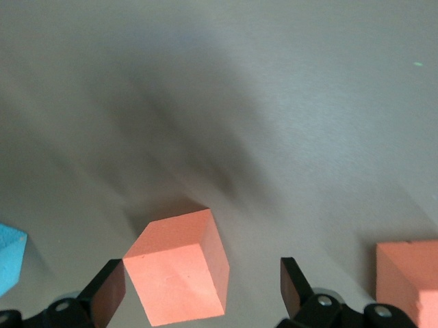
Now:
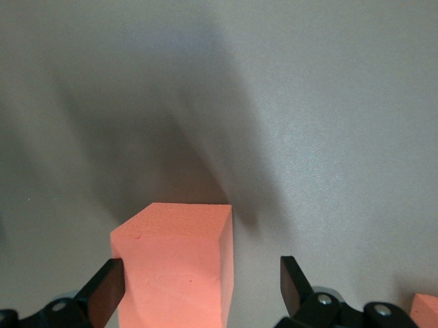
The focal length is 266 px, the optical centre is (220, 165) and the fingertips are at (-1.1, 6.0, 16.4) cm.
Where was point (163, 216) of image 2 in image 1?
[159, 233]
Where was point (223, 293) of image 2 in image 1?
[215, 278]
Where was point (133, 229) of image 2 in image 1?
[138, 251]
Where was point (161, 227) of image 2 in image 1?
[158, 244]
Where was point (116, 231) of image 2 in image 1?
[126, 256]
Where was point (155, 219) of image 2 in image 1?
[153, 237]
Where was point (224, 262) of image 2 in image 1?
[211, 254]
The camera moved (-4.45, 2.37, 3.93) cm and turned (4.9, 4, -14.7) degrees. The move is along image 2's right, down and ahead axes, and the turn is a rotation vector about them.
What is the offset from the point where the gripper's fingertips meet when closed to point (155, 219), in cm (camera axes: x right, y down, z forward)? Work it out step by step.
Match in image 1: (153, 237)
Lens distortion: small
Without the rotation = (153, 237) rotated by (-4.9, -4, 14.7) degrees = (111, 241)
Parallax in x = 111 - 155 = -44 px
Pixels from centre = 111 - 220 = -109 px
Depth = (focal length * move right - pixels from centre * move ahead) / parallax = (266 * (-4.45) - (-109) * 3.93) / (-44) = (-1183.7 - (-428.37)) / (-44) = -755.33 / (-44) = 17.2 cm
Right of the camera = (x - centre x) * depth / focal length = (155 - 220) * 17.2 / 266 = -4.2 cm
Down from the camera = (y - centre y) * depth / focal length = (219 - 165) * 17.2 / 266 = 3.5 cm
From the fingertips = (right, down, depth) - fingertips = (-4.2, 3.5, 17.2) - (-1.1, 6.0, 16.4) = (-3.1, -2.5, 0.8) cm
Between the fingers? no
